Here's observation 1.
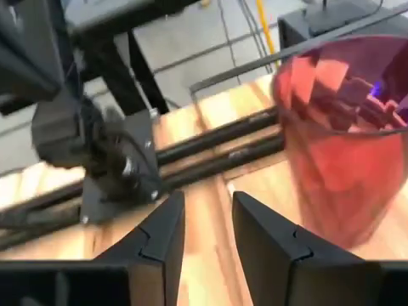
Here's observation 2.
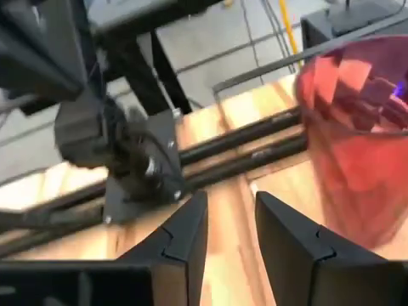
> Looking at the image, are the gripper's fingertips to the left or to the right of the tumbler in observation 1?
left
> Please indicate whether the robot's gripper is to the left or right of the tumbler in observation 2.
left
